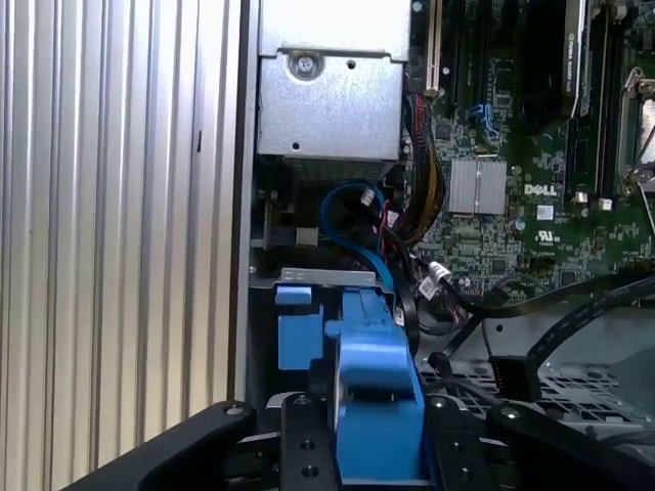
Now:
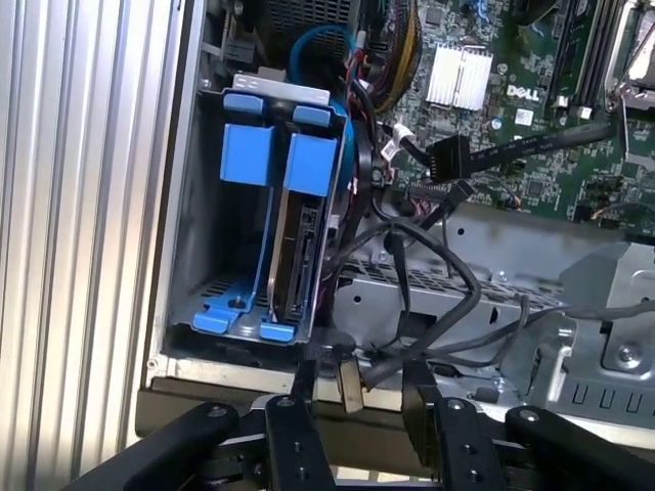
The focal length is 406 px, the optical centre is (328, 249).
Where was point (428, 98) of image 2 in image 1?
[450, 209]
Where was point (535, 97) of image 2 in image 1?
[553, 192]
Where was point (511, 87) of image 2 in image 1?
[527, 186]
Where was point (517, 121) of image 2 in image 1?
[539, 217]
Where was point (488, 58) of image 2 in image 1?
[502, 164]
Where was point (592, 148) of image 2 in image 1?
[617, 232]
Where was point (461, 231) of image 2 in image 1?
[499, 328]
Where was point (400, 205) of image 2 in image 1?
[435, 309]
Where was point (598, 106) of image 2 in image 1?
[617, 196]
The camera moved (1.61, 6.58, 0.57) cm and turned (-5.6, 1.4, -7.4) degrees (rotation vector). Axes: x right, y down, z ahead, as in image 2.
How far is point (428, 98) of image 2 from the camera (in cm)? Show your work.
In image 1: (450, 209)
Lens distortion: small
With the camera's turn undone = (450, 209) rotated by (5.6, -1.4, 7.4) degrees = (447, 185)
Disparity in y = 185 - 98 = 87 px
Pixels from centre = 185 - 249 = -64 px
Depth = (focal length · move down - pixels from centre · move ahead) / disparity = (406 · 6.58 - (-64) · 0.57) / 87 = (2671.48 - (-36.48)) / 87 = 2707.96 / 87 = 31.1 cm
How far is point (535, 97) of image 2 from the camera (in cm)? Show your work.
In image 1: (553, 192)
Lens distortion: small
With the camera's turn undone = (553, 192) rotated by (5.6, -1.4, 7.4) degrees = (551, 181)
Disparity in y = 181 - 97 = 84 px
Pixels from centre = 181 - 249 = -68 px
Depth = (focal length · move down - pixels from centre · move ahead) / disparity = (406 · 6.58 - (-68) · 0.57) / 84 = (2671.48 - (-38.76)) / 84 = 2710.24 / 84 = 32.3 cm
